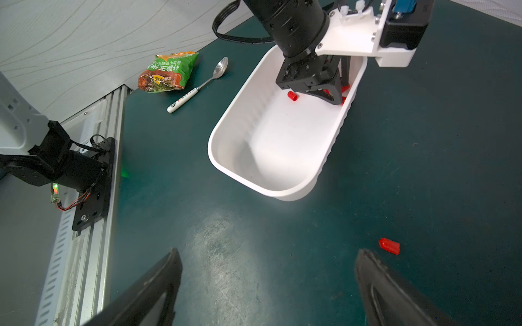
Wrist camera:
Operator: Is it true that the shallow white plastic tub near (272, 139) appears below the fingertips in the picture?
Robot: No.
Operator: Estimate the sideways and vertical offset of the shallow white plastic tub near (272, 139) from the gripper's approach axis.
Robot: The gripper should go 0.012 m right and 0.026 m down.
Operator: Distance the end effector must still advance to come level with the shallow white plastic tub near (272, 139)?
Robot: 0.239 m or so.
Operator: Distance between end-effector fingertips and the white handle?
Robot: It measures 0.440 m.
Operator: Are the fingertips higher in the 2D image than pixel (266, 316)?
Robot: Yes.
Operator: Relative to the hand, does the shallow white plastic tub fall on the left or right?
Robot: From what I can see, right.
